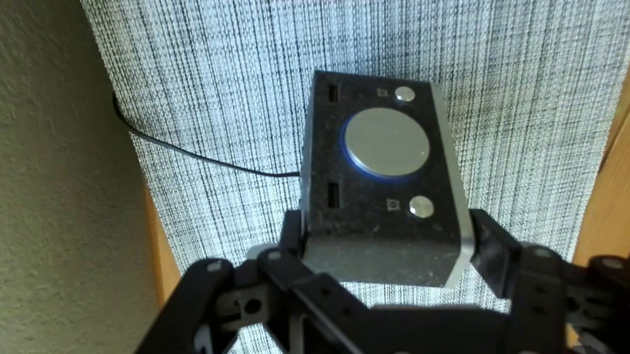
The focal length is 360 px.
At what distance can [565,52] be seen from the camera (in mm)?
241

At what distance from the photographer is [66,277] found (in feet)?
0.97

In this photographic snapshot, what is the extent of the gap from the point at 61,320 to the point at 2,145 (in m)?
0.15

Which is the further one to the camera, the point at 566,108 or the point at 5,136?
the point at 566,108

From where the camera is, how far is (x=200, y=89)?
216 millimetres

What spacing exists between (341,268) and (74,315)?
0.928 feet

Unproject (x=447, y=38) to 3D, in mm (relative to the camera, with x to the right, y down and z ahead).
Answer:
(81, -88, 226)

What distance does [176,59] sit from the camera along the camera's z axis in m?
0.21

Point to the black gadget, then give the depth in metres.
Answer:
(379, 196), 0.150 metres

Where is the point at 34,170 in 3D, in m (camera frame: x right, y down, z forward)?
(-0.196, -0.005, 0.251)

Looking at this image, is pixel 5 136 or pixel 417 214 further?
pixel 5 136

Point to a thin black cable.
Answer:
[206, 160]

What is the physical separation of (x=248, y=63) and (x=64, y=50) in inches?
6.76

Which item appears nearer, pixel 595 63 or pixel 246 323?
pixel 246 323

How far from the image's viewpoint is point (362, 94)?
18.4cm

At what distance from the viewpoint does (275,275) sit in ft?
0.35

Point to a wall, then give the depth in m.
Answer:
[69, 196], 0.294 m

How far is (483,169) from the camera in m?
0.27

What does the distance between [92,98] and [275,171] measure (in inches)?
7.93

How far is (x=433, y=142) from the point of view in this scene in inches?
6.70
